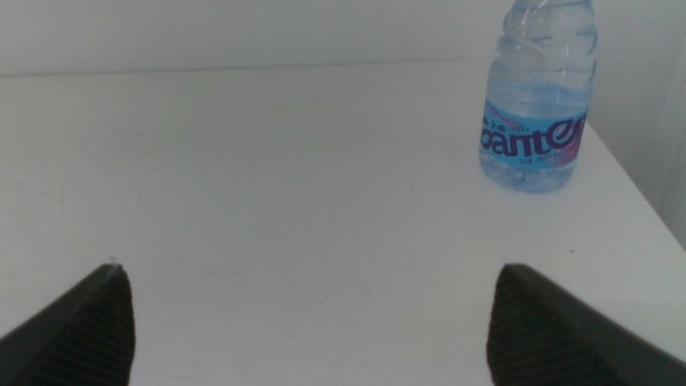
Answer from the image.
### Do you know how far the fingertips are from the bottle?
30.3 cm

